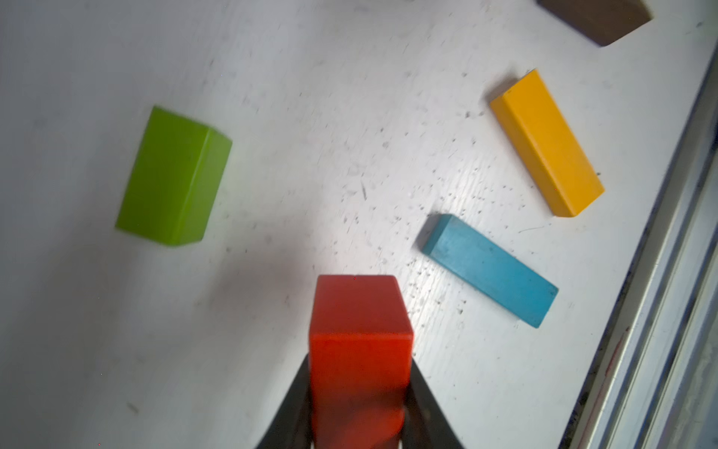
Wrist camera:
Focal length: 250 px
(1) I'd like the real length of the green brick, please. (in cm)
Solution: 5.9 centimeters
(2) How far off is the green brick from whoever took this picture, in cm?
Solution: 12.6 centimeters
(3) how long is the yellow bar actually, not in the image
(in cm)
Solution: 9.0 centimeters
